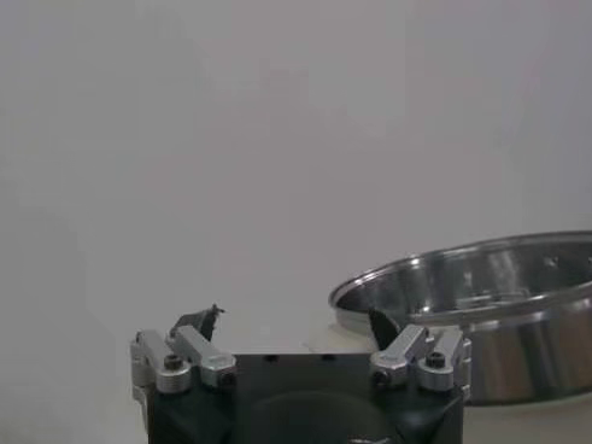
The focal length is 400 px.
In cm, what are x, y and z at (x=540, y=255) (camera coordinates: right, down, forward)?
(29.0, 3.9, 48.6)

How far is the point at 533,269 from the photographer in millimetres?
493

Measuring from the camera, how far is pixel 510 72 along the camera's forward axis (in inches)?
28.60

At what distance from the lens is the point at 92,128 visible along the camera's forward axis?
0.614 meters

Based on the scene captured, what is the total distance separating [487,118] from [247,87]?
0.429 m

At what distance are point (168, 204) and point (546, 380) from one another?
0.550 m

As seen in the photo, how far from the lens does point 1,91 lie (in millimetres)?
581

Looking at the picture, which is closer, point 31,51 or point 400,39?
point 31,51

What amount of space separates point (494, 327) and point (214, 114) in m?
0.522

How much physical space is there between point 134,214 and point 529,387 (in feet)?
1.879

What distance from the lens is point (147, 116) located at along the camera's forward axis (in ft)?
2.063

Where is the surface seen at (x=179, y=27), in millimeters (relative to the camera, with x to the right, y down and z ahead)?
(-188, -312, 624)

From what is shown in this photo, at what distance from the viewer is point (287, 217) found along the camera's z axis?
684mm

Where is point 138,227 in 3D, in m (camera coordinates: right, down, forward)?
(-0.262, 0.009, 0.642)

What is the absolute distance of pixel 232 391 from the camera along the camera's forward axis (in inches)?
5.86

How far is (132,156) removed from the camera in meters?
0.630

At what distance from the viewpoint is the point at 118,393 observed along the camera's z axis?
65.8 cm

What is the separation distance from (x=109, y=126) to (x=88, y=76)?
8.1cm

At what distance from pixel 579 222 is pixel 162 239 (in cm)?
75.7

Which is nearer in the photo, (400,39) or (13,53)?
(13,53)
